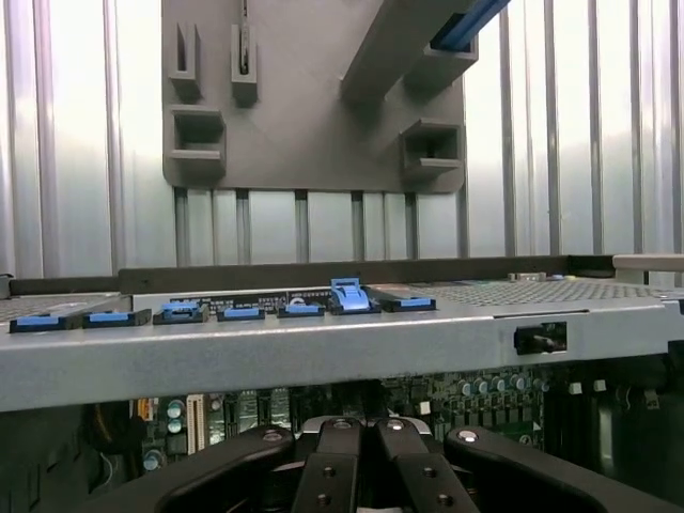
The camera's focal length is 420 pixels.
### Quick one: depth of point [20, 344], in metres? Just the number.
0.109

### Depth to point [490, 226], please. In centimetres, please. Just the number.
32.0

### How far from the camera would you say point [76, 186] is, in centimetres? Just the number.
26.3

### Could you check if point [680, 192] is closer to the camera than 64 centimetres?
yes

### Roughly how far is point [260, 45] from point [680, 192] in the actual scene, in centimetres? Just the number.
36.3

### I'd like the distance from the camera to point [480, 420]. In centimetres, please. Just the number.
29.6

